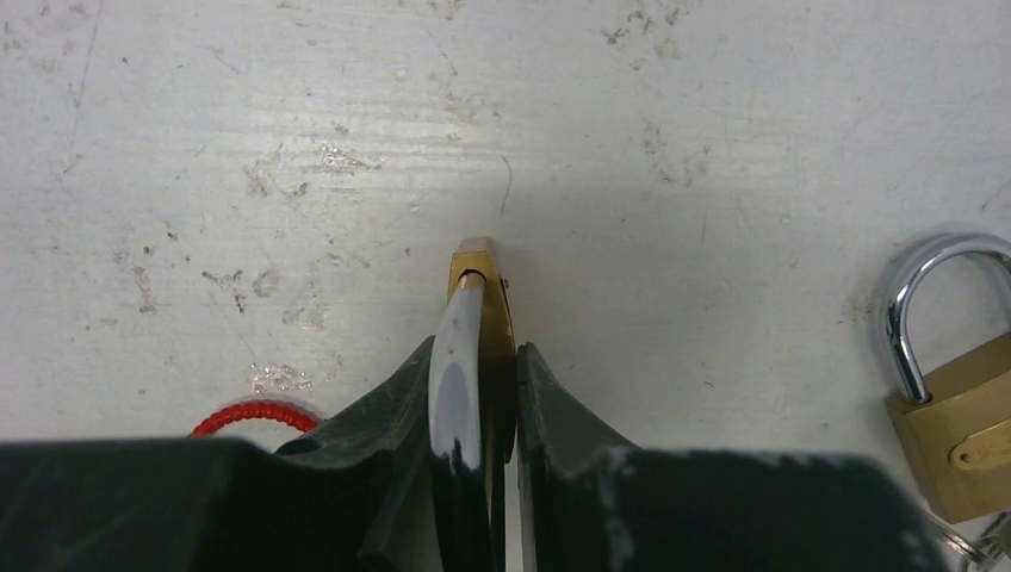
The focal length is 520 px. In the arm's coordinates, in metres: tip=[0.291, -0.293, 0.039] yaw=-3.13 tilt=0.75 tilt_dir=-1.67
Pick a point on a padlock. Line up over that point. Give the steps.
Padlock: pixel (949, 408)
Spot straight below the gripper: (480, 331)
Offset right in the picture ≈ 0.161 m
Offset up in the picture ≈ -0.026 m
Picture right, in the arm's axes = (cos(yaw), sin(yaw)) = (cos(-3.13), sin(-3.13)) = (-1.000, -0.012)
Picture up, in the arm's axes = (-sin(yaw), cos(yaw)) = (0.012, -1.000)
Move = offset right × picture right + offset up × picture up = 0.161 × (-1.000, -0.012) + (-0.026) × (0.012, -1.000) = (-0.161, 0.024) m
Goal = tip + move = (0.291, -0.293) + (-0.161, 0.024) = (0.130, -0.269) m
Length of the move = √((-0.161)² + 0.024²) = 0.163 m
Lined up before moving (within 0.02 m)? 0.163 ≥ 0.02, so no
